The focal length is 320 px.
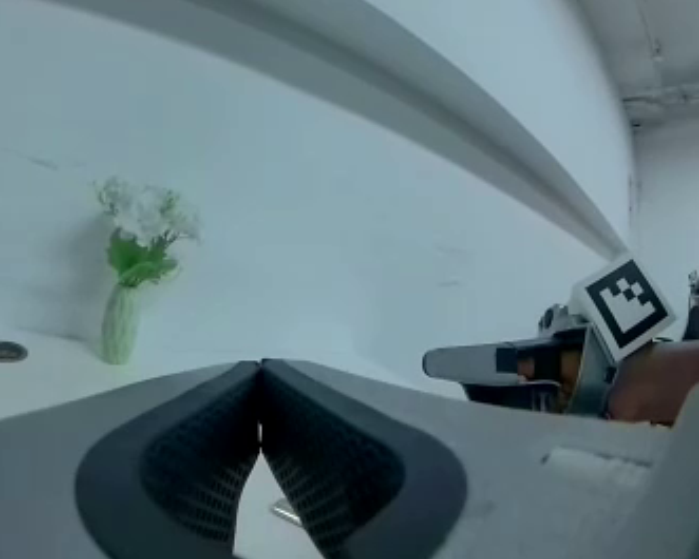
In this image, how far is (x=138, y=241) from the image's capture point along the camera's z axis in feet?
1.093

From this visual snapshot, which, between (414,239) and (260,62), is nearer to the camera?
(260,62)

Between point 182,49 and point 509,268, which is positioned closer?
point 182,49

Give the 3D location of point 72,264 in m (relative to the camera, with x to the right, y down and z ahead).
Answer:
(-0.448, 0.001, 0.406)

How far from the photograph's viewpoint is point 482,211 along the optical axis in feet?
3.746

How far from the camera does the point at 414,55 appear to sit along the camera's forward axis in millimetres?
660

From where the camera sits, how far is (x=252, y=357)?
25.79 inches

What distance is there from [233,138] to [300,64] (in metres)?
0.244

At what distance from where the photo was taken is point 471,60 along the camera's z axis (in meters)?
0.721

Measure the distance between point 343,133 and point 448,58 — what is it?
0.327 meters

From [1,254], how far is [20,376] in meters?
0.217

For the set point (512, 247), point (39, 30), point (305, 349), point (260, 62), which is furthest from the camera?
point (512, 247)

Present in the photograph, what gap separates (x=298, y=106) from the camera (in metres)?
0.605

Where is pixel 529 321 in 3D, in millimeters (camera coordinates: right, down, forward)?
(895, 236, 1616)

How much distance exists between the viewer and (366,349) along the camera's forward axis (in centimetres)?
87.5

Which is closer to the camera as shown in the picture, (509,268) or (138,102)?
(138,102)

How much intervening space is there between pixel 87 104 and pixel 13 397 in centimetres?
46.1

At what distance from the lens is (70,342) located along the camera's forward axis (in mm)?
415

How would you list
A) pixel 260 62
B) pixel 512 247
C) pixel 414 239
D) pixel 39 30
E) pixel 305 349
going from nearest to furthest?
pixel 39 30 → pixel 260 62 → pixel 305 349 → pixel 414 239 → pixel 512 247

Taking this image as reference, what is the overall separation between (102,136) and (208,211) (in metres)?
0.235

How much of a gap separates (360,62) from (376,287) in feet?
1.902

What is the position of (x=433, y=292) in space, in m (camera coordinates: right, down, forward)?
(0.258, 0.042, 1.018)

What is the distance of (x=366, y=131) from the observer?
2.405 ft
